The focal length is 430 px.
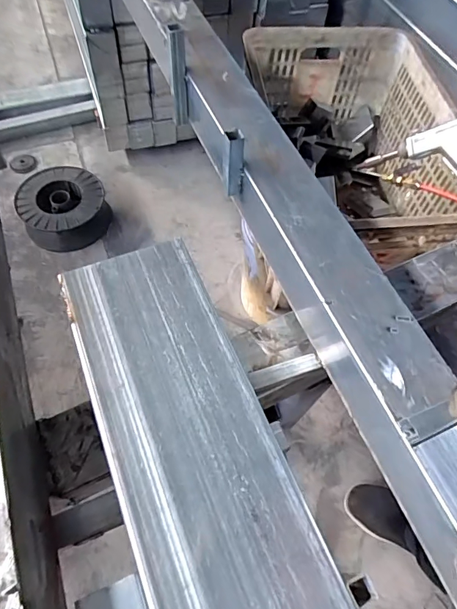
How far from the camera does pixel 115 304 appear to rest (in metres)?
0.464

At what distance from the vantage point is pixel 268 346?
0.508 metres

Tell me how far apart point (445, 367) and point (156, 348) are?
10.98 inches

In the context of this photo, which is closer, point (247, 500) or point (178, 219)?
point (247, 500)

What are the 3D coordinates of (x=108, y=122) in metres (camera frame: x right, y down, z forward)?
(-0.384, -0.584, 1.376)

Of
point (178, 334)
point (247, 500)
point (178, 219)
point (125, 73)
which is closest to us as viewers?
point (247, 500)

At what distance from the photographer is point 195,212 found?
1438mm

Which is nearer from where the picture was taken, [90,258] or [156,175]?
[90,258]

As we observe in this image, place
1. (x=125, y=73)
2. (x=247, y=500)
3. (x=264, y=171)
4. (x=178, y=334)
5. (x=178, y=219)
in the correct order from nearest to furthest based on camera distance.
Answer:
(x=247, y=500) → (x=178, y=334) → (x=264, y=171) → (x=125, y=73) → (x=178, y=219)

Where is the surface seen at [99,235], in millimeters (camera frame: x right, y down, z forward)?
(-408, -220, 1362)

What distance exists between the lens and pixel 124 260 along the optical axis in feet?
1.615

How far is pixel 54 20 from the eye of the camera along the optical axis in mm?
1831

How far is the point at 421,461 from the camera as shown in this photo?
34.8 cm

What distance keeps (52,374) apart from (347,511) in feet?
2.617

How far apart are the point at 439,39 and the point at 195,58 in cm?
117.2

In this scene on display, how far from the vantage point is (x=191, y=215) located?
1.431 metres

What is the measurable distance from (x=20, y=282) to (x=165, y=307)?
3.101 feet

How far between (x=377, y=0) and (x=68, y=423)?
1.471m

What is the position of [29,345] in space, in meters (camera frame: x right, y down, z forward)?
(-0.529, 0.109, 1.140)

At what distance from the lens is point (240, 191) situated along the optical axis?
1.799 feet

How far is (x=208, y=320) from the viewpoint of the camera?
1.502 feet

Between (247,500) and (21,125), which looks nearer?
(247,500)

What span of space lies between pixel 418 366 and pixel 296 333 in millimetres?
152
